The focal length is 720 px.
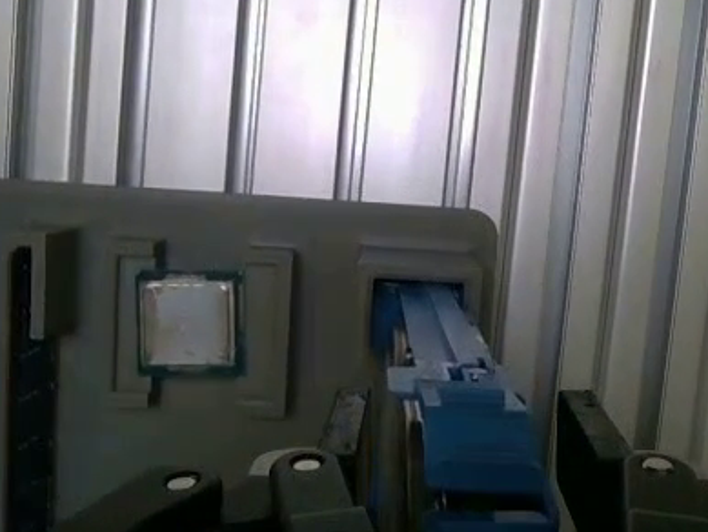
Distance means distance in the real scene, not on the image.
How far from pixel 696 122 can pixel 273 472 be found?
8.19 inches

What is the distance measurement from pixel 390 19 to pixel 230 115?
0.066 m

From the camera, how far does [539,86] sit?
247 millimetres

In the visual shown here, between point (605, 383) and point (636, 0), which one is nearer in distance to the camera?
point (636, 0)

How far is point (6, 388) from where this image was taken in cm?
24.4

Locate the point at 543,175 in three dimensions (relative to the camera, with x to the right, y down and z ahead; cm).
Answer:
(6.8, -3.2, 25.2)

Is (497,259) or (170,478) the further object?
(497,259)

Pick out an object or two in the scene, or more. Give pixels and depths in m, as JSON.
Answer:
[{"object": "small square silver chip", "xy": [188, 321], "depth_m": 0.250}]

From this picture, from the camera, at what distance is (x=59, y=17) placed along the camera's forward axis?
25.5cm

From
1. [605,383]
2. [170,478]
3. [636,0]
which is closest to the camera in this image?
[170,478]

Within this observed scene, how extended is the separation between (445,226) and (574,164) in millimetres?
52

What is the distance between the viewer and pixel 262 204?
25.4 cm

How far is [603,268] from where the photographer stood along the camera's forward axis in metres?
0.256

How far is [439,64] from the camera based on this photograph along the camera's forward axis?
0.248 meters

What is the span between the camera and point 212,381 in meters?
0.264

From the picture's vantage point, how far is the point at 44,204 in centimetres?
25.6

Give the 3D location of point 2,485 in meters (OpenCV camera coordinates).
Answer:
(-0.115, 0.072, 0.250)

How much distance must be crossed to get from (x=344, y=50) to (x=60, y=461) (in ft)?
0.586
